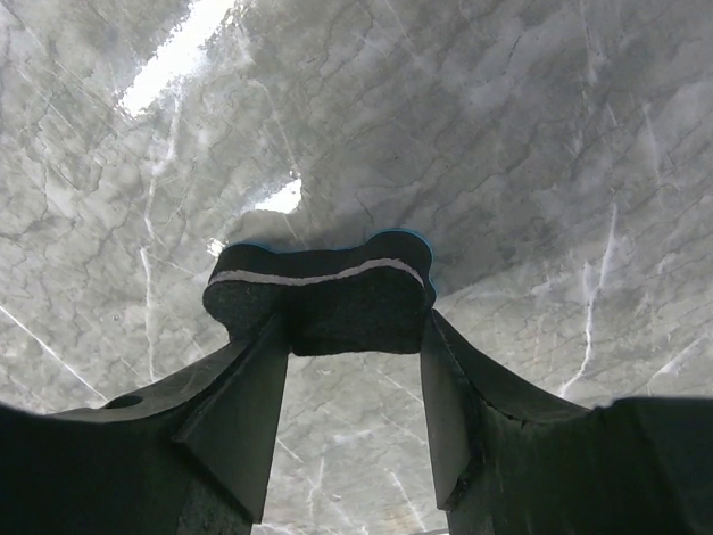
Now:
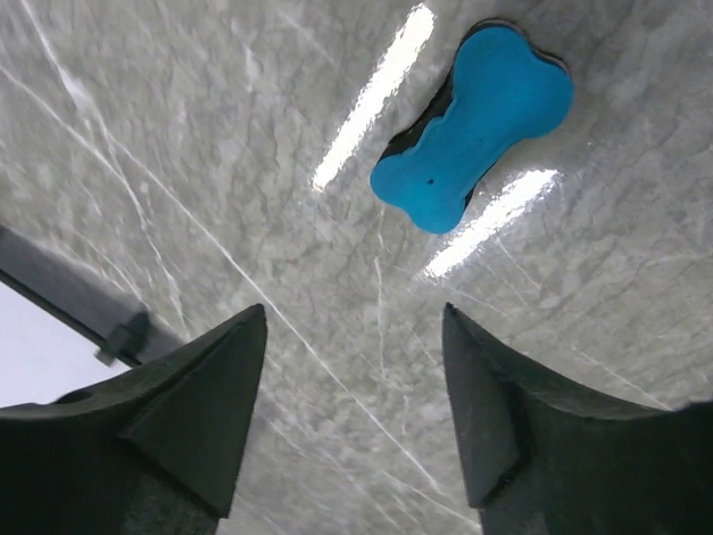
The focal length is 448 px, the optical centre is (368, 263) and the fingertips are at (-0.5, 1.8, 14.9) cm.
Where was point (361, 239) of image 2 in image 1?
[119, 221]
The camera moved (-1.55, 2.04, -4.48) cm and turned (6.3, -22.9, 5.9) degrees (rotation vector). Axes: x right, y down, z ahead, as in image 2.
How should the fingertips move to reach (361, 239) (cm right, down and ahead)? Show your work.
Same point in image 1: (119, 221)
Lens distortion: small
With the camera's turn undone = (119, 221) rotated by (-6.3, 22.9, -5.9) degrees = (320, 287)
Disparity in y = 287 - 239 = 48 px
Pixels from centre = 287 - 263 = 24 px
Depth = (focal length * move down - pixels from centre * move ahead) / disparity = (448 * 2.04 - 24 * (-4.48)) / 48 = (913.92 - (-107.52)) / 48 = 1021.44 / 48 = 21.3 cm
Right of the camera = (x - centre x) * depth / focal length = (361 - 368) * 21.3 / 448 = -0.3 cm
Down from the camera = (y - centre y) * depth / focal length = (239 - 263) * 21.3 / 448 = -1.1 cm
From the fingertips = (right, down, depth) - fingertips = (-0.3, -1.1, 21.3) - (-0.5, 1.8, 14.9) = (0.2, -2.9, 6.4) cm
Is that point where the fingertips would close? no
